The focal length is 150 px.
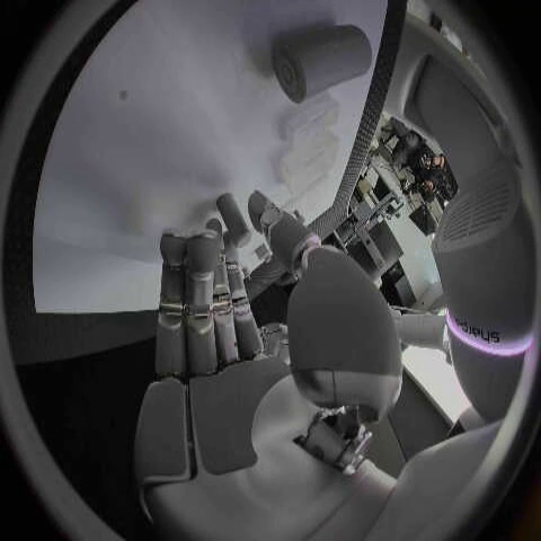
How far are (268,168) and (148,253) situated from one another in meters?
0.138

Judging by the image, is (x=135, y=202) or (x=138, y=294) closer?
(x=135, y=202)

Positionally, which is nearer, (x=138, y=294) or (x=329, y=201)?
(x=138, y=294)

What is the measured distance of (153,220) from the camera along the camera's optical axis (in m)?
0.100

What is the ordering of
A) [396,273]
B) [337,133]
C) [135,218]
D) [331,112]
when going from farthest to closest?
[396,273] → [337,133] → [331,112] → [135,218]

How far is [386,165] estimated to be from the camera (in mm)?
1689

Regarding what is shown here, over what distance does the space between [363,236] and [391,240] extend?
27.4 centimetres

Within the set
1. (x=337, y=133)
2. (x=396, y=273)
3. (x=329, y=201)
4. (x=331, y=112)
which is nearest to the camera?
(x=331, y=112)

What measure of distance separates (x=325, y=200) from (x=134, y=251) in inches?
13.07

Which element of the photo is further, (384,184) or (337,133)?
(384,184)

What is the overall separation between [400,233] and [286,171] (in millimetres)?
3530

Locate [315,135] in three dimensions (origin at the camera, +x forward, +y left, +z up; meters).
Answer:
(0.126, -0.049, 0.109)

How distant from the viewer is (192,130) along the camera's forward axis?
0.071 meters

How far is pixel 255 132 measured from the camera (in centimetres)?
10.0

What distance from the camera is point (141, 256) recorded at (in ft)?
0.378

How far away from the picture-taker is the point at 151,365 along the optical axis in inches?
10.83

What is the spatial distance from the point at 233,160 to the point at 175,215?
0.205 ft

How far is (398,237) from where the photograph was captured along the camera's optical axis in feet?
7.798

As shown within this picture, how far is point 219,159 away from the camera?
0.331ft

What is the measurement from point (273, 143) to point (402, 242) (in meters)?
3.572

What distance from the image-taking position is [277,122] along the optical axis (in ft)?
0.337

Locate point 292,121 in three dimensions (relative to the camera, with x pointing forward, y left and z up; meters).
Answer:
(0.108, -0.022, 0.105)

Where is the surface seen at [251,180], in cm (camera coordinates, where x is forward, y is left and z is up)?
(14.2, 1.5, 7.2)
